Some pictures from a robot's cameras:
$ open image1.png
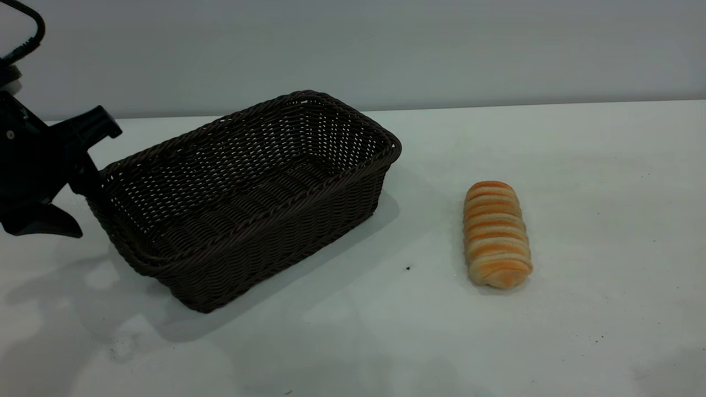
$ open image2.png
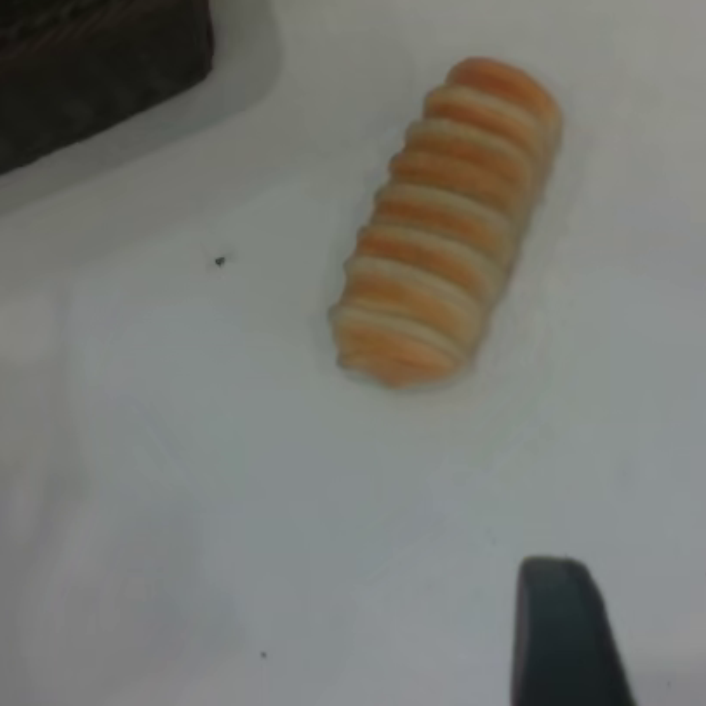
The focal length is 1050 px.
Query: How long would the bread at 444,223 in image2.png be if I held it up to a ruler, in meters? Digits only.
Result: 0.144
